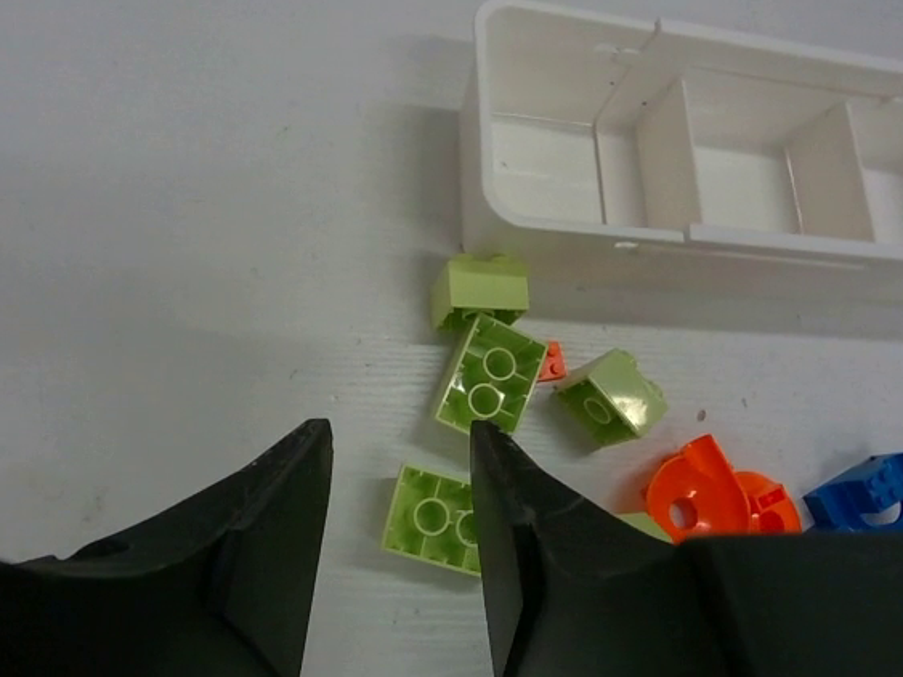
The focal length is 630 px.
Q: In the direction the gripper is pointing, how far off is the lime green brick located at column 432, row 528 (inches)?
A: 0.6
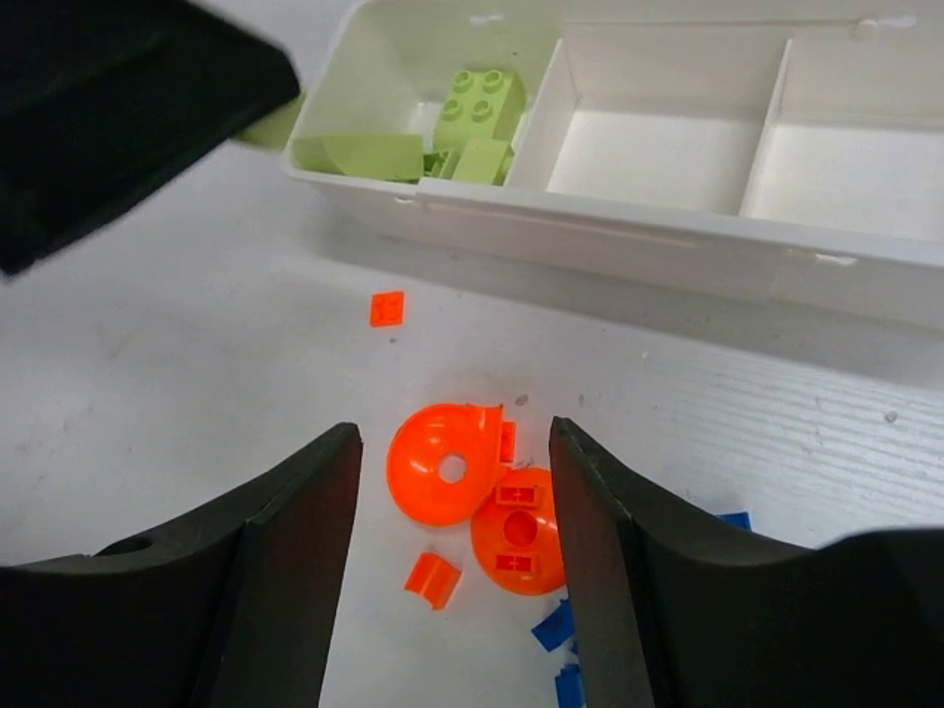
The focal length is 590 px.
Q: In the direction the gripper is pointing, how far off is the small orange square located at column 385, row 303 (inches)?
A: 4.7
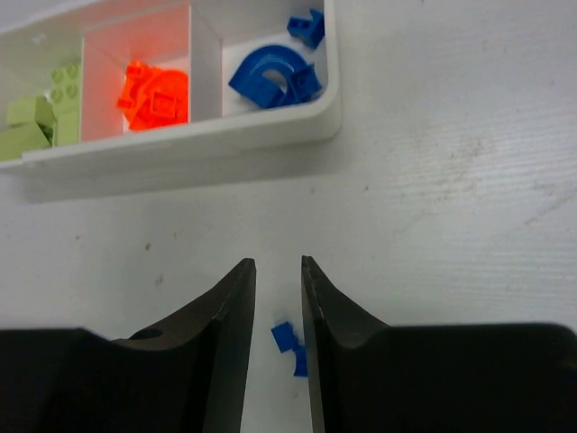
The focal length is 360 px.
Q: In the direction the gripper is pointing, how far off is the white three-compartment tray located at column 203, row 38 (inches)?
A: 5.9
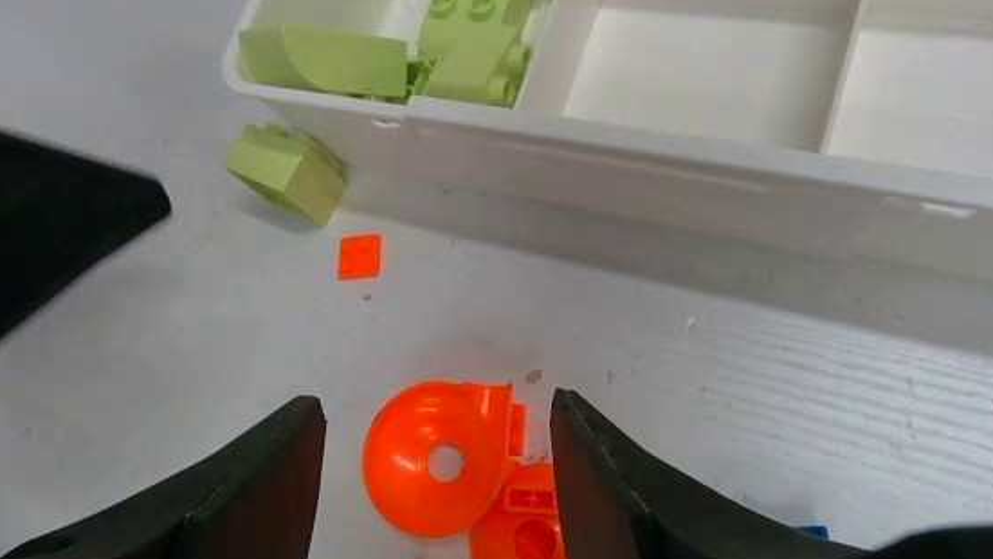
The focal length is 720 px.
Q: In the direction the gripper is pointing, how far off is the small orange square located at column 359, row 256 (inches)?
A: 4.3
